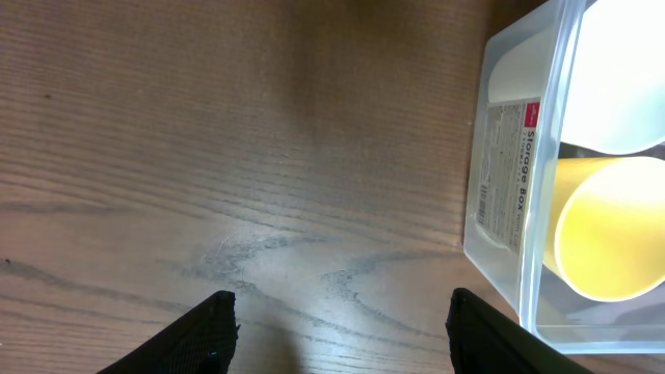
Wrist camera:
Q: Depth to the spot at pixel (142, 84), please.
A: That's 22.3 cm.
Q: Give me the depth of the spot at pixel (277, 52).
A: It's about 22.6 cm away.
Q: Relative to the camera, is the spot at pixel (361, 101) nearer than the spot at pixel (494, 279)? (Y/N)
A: N
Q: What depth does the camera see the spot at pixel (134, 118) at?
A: Approximately 22.7 cm.
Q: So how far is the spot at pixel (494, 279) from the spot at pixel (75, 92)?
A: I get 29.3 cm.
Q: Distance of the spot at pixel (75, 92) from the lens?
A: Around 22.1 cm.
